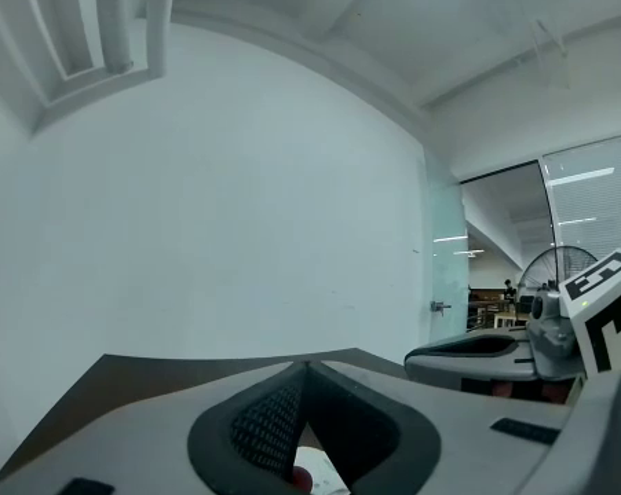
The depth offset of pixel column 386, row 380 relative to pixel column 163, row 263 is -66.6 cm.
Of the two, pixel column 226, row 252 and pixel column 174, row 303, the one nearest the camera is pixel column 174, row 303.
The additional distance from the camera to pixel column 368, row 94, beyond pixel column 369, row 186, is 65.6 cm.
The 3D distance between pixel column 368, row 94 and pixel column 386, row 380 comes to 285.6 cm.
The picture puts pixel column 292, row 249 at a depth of 106.7 cm.
